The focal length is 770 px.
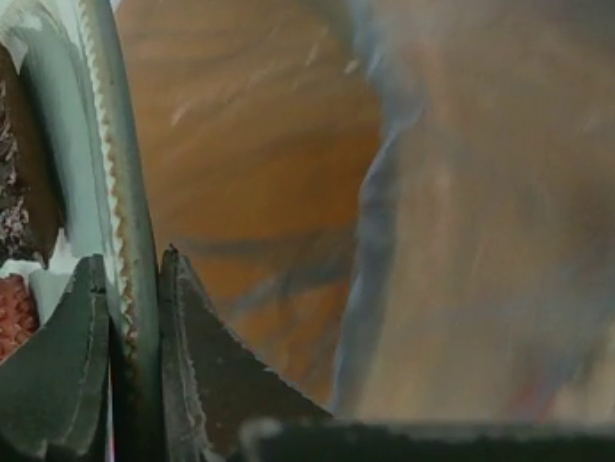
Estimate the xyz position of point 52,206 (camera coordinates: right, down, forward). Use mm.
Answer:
(-58, -6, 170)

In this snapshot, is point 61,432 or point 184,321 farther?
point 184,321

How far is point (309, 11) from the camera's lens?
0.340 meters

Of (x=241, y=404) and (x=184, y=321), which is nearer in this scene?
(x=241, y=404)

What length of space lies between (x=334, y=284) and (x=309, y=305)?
0.018 m

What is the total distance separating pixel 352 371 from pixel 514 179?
0.189 feet

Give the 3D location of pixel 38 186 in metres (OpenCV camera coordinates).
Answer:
(-0.061, -0.010, 0.167)

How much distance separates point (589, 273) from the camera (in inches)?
7.62

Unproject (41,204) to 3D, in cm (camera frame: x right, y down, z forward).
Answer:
(-6.0, -0.6, 16.7)

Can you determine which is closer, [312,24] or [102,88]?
[102,88]

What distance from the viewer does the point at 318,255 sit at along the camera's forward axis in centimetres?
41.9

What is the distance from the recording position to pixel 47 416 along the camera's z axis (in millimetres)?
73

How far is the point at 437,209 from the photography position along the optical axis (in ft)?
0.595

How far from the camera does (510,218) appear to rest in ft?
0.612

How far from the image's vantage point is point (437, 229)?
0.598ft

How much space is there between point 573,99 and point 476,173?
0.084 feet

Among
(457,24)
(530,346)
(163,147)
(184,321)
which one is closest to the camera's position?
(184,321)

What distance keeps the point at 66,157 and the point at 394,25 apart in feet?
0.267

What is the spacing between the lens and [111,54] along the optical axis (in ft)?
0.368

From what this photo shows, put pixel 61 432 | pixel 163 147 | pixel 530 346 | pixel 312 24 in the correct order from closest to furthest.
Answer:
pixel 61 432 → pixel 530 346 → pixel 312 24 → pixel 163 147

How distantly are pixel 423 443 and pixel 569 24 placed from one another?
0.530ft

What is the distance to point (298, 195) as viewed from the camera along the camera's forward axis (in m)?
0.412

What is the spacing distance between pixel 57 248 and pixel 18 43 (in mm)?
54
